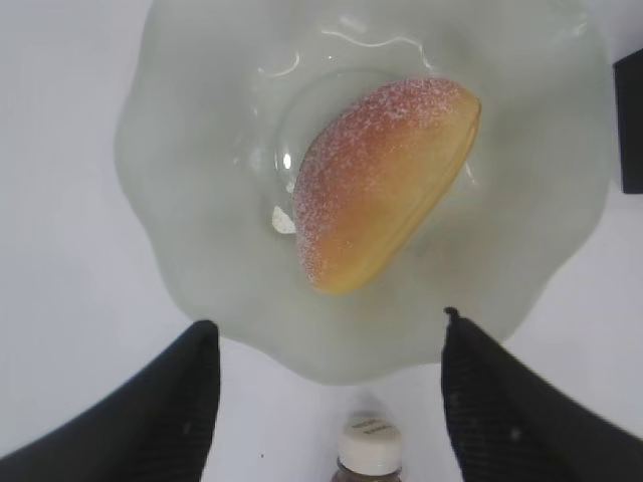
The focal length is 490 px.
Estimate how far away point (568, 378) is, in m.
0.27
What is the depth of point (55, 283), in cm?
27.7
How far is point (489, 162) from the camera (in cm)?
26.1
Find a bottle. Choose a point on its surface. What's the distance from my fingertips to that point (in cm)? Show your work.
Where the fingertips would meet: pixel (332, 355), depth ~ 12.0 cm
Bottle: pixel (372, 441), depth ~ 24.3 cm
Forward = object depth - fingertip depth = 24.3 - 12.0 = 12.3 cm
Right of the fingertips ~ 2.2 cm
Down from the fingertips ~ 7.4 cm
Distance = sqrt(forward**2 + right**2 + down**2) = sqrt(12.3**2 + 2.2**2 + 7.4**2) = 14.5 cm
